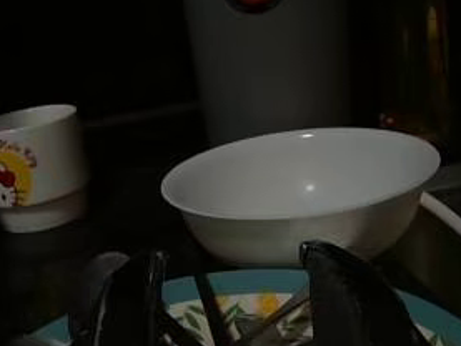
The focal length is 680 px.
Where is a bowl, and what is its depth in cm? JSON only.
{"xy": [343, 187], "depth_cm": 42.9}
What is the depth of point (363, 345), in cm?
8.0
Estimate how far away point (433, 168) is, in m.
0.35
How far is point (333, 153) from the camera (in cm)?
44.4
